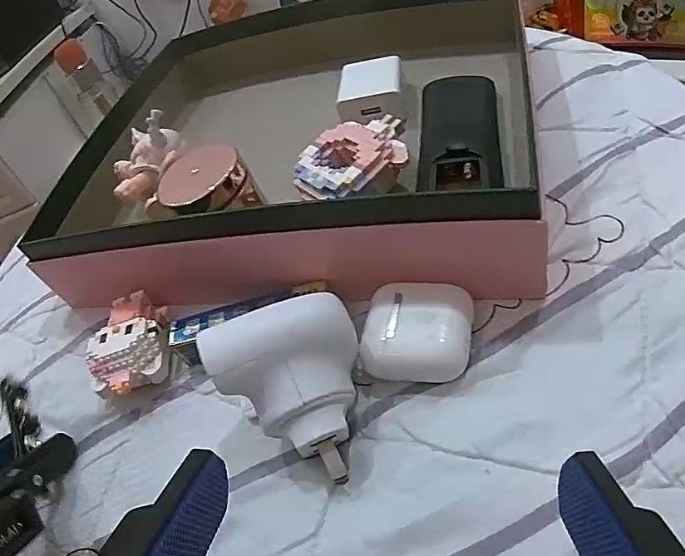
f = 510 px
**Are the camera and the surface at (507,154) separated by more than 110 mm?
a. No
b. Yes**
b

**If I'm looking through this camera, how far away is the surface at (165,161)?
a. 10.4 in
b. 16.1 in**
a

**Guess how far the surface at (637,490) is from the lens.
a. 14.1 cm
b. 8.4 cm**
a

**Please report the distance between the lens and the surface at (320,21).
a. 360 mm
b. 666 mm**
a

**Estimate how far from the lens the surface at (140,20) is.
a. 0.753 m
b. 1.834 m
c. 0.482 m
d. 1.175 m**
d

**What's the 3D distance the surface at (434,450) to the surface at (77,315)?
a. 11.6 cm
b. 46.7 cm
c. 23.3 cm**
c

